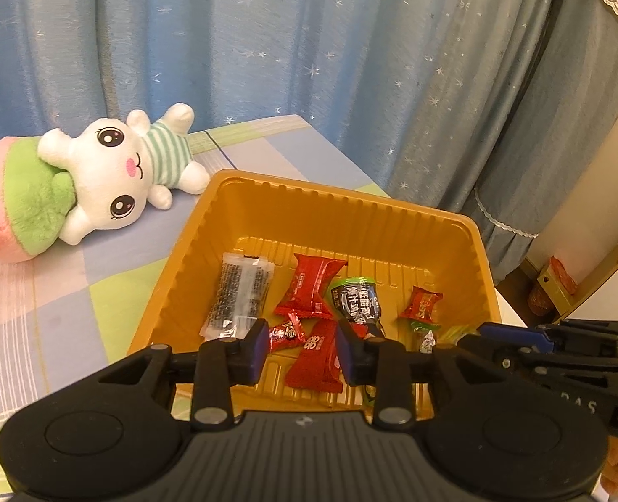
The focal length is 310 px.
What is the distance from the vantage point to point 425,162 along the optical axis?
111.4cm

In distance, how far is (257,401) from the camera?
0.22 meters

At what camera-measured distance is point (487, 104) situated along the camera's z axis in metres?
0.91

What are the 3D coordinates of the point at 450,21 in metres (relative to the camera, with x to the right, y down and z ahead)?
(0.407, -0.653, 0.648)

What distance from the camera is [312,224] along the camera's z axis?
1.033 ft

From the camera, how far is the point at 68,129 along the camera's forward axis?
0.33m

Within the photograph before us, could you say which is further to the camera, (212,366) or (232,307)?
(232,307)

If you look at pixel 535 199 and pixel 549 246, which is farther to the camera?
pixel 549 246

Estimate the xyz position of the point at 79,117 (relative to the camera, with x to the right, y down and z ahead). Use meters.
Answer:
(-0.335, -0.197, 0.338)

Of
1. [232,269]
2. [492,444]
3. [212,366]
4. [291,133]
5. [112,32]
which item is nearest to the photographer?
[492,444]

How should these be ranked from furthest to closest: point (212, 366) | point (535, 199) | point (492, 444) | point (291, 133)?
point (535, 199) → point (291, 133) → point (212, 366) → point (492, 444)

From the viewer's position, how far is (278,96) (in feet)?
1.77

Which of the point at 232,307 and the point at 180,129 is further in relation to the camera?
the point at 180,129

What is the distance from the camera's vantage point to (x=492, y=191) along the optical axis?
42.23 inches

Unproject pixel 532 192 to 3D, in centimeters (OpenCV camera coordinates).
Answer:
(82.8, -21.4, 93.1)

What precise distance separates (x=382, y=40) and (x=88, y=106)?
0.62 meters

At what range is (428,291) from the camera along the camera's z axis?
295 millimetres

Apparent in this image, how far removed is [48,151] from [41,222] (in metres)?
0.07

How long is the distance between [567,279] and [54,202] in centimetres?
176.5

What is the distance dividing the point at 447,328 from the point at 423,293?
42 mm

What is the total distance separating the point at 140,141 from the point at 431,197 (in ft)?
3.81

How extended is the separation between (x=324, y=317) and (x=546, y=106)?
1.05 meters

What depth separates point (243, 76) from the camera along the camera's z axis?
48.6 centimetres
